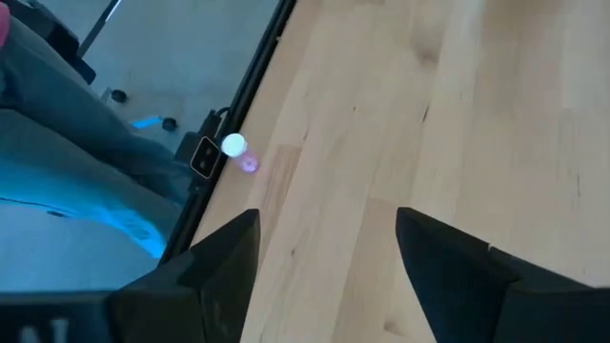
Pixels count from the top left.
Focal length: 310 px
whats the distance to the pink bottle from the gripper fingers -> 261 millimetres
